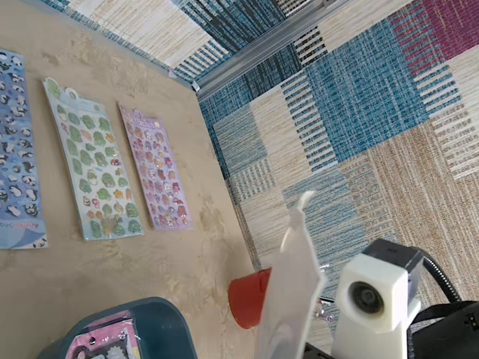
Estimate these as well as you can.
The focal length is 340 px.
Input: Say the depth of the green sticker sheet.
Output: I'd estimate 43.7 cm.
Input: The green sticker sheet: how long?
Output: Somewhere around 19.3 cm.
